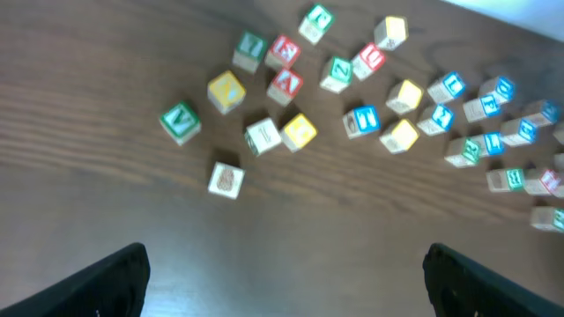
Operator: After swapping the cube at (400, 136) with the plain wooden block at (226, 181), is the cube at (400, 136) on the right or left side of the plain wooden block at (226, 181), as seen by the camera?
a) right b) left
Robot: b
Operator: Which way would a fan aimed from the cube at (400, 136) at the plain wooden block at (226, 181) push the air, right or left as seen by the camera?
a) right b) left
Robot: b
